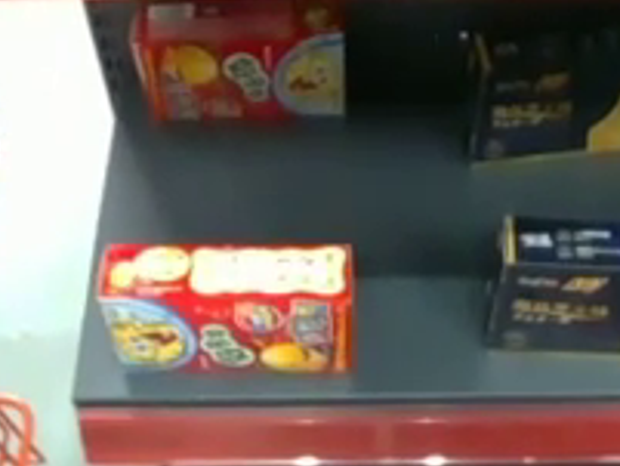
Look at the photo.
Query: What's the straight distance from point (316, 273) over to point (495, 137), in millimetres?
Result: About 196 mm.
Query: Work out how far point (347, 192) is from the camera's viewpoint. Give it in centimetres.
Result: Around 79 cm.
